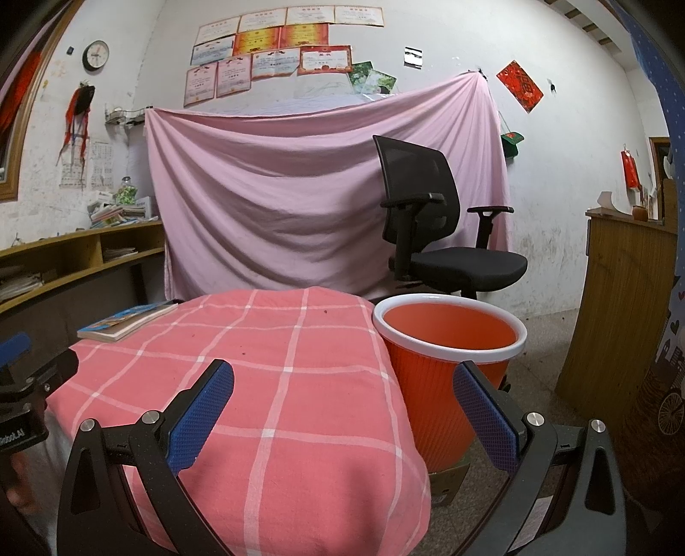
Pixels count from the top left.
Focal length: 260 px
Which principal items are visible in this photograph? The photograph shows a cloth-covered table, a bin, an office chair, a hanging sheet, a wall clock, certificates and wooden furniture.
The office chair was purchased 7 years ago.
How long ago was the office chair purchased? 7 years ago
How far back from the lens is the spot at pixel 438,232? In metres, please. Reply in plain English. Around 1.143 meters.
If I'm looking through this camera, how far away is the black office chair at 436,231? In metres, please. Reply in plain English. 1.140 meters or so.
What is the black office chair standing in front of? A hanging pink cloth
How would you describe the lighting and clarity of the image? The scene is adequately lit and mostly clear, with wide-angle distortion and dark corners.
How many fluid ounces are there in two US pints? 32 fluid ounces
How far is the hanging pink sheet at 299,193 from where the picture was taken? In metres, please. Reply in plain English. Approximately 1.137 meters.
